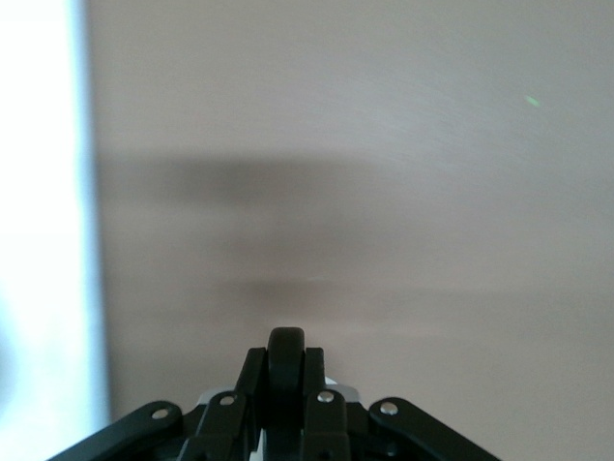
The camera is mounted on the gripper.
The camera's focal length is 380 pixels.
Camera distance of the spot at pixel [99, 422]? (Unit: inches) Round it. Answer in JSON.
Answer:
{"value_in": 11}
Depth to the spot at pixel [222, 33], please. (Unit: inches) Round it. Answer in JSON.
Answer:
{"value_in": 9}
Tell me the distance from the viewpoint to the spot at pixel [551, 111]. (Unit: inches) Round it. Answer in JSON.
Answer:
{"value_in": 9}
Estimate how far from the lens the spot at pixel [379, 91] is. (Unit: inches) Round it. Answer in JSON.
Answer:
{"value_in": 9}
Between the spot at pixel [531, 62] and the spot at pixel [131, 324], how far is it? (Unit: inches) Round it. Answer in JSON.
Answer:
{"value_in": 12}
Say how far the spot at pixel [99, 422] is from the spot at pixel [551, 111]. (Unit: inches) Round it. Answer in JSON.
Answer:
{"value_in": 15}
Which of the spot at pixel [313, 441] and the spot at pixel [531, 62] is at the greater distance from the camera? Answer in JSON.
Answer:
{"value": "spot at pixel [531, 62]"}
